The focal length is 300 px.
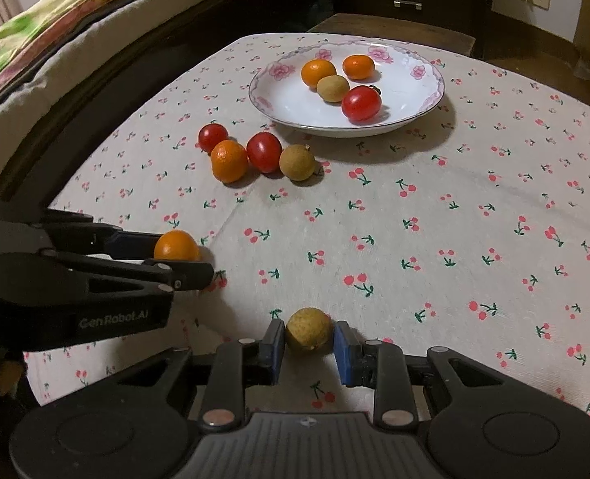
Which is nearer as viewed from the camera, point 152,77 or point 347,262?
point 347,262

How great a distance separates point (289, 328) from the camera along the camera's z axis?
14.2 centimetres

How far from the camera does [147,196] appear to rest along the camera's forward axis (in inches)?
10.52

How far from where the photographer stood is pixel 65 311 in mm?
82

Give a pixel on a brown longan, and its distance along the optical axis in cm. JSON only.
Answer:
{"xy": [308, 330], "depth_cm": 13.8}

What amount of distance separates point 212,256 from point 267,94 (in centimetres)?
17.7

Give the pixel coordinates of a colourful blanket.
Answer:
[39, 34]

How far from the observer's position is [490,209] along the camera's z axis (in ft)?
0.636

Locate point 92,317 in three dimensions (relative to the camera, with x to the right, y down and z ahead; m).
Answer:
(-0.076, 0.028, 0.093)

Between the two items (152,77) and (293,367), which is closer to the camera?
(293,367)

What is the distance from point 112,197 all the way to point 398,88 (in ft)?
1.049

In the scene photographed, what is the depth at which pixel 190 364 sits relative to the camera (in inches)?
3.27

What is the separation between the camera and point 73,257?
11.5cm

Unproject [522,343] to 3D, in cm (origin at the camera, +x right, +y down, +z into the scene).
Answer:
(14.0, 6.2, 14.1)

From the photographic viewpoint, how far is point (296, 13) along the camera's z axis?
2.399ft

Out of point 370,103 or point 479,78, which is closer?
point 370,103

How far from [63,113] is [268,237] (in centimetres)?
36.2

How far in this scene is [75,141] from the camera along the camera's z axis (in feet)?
1.079

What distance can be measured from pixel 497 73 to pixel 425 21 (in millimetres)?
750
